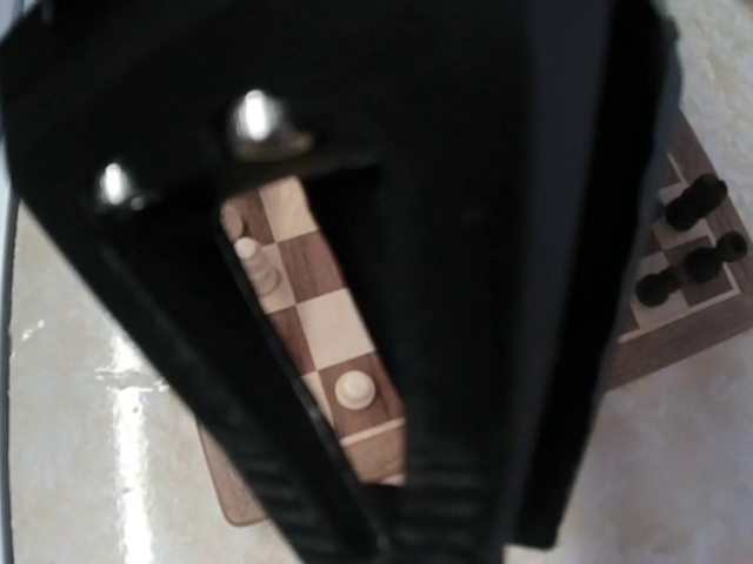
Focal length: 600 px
The small cream wooden chessman at (354, 387) is approximately 0.7 inches in width.
